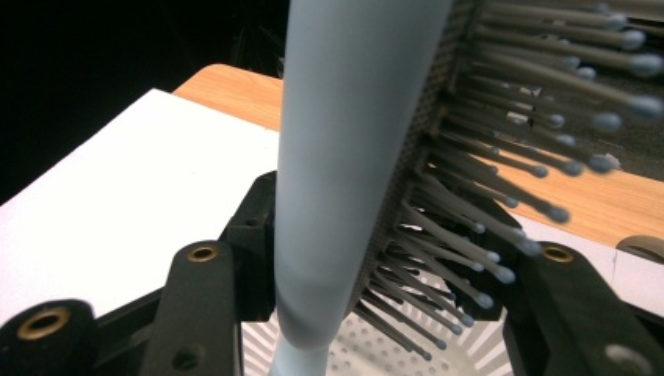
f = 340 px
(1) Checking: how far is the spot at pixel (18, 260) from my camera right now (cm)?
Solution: 30.5cm.
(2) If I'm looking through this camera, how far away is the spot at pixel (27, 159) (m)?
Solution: 0.877m.
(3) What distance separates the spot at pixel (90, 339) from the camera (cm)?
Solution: 5.5cm.
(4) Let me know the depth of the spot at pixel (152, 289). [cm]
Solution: 27.0cm.
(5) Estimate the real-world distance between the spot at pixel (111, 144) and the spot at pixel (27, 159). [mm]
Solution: 724mm.
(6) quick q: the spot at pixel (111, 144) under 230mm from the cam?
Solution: Nope.
